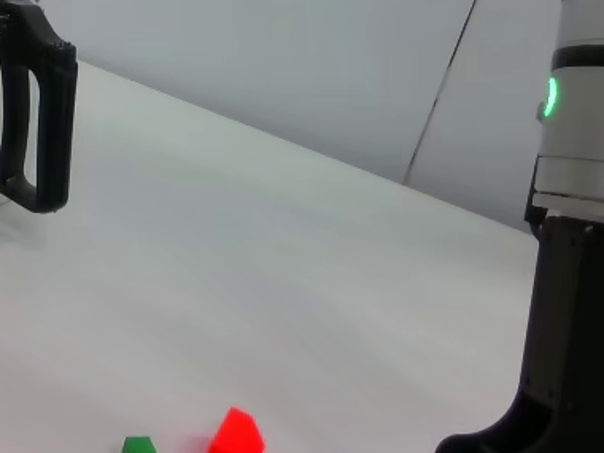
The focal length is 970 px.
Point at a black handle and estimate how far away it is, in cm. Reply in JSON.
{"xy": [30, 45], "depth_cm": 49.1}
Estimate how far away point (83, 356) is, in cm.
42.8
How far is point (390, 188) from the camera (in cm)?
82.2
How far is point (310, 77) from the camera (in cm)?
88.1
